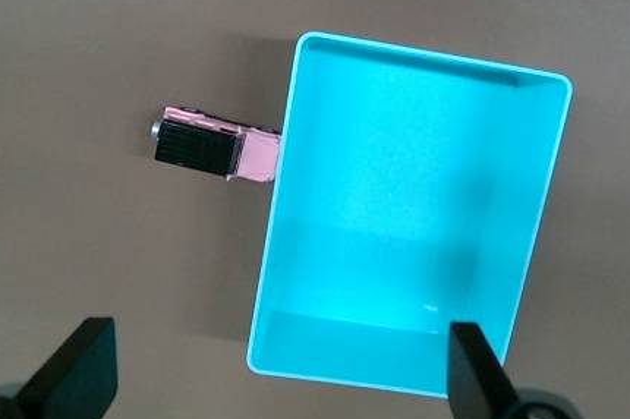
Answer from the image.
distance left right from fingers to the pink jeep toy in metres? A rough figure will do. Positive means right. -0.10
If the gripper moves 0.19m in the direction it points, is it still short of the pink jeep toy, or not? Yep.
